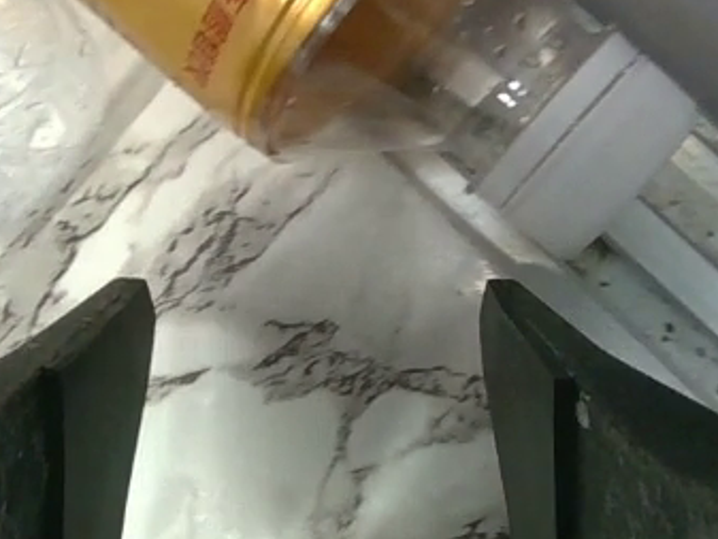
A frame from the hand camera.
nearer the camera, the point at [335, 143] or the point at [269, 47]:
The point at [269, 47].
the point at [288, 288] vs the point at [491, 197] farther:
The point at [288, 288].
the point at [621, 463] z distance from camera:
8 cm.
